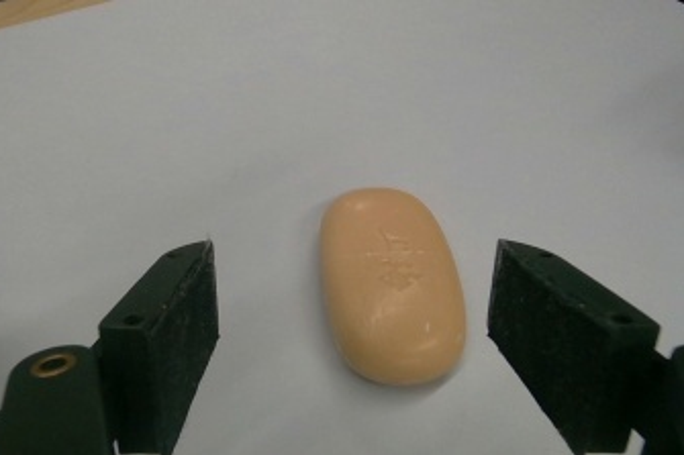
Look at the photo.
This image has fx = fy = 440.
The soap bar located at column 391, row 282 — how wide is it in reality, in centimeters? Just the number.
5.7
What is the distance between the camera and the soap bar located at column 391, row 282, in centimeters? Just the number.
17.7
